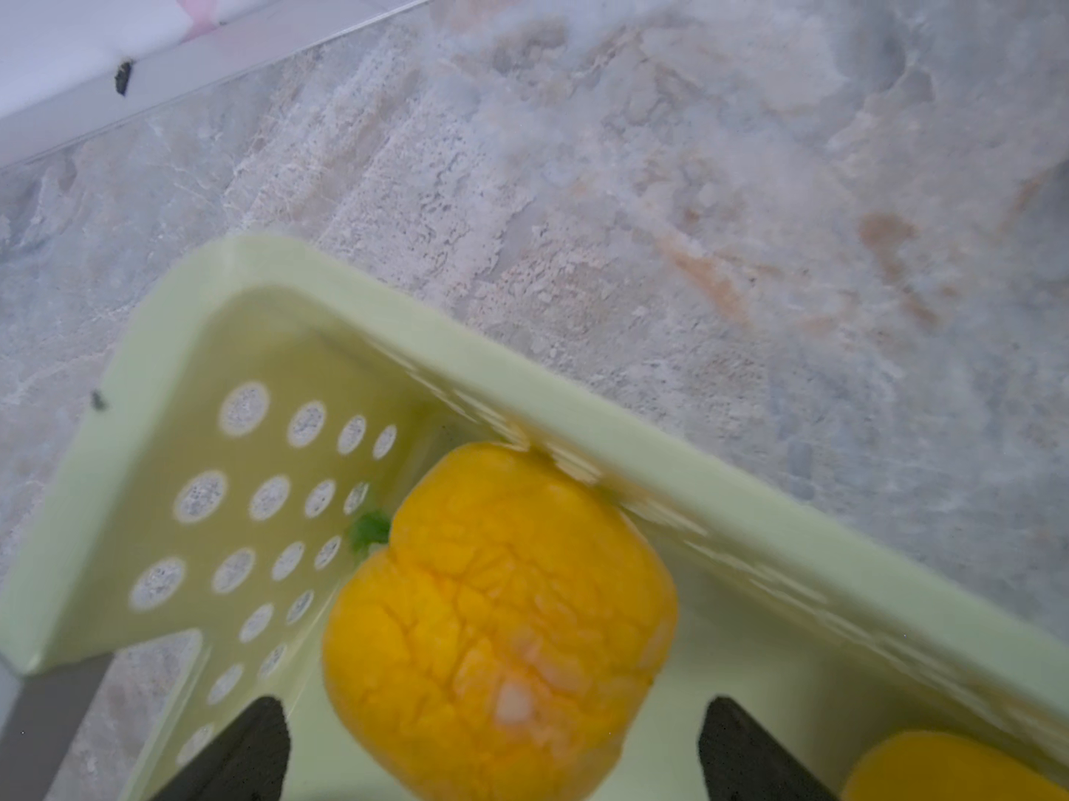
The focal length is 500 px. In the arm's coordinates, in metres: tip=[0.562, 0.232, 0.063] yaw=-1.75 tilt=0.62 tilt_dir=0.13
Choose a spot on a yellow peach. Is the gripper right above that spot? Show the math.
Yellow peach: at (496, 614)
Going straight down, the gripper lands at: (501, 726)
Offset right in the picture ≈ 0.002 m
Offset up in the picture ≈ 0.022 m
Picture right, in the arm's axes = (cos(yaw), sin(yaw)) = (cos(-1.75), sin(-1.75)) = (-0.178, -0.984)
Picture up, in the arm's axes = (-sin(yaw), cos(yaw)) = (0.984, -0.178)
Move = offset right × picture right + offset up × picture up = 0.002 × (-0.178, -0.984) + 0.022 × (0.984, -0.178) = (0.021, -0.006) m
New position = tip + move = (0.562, 0.232) + (0.021, -0.006) = (0.583, 0.226) m
Distance to move = √(0.021² + (-0.006)²) = 0.022 m
Lined up (within 0.02 m)? 0.022 ≥ 0.02, so no
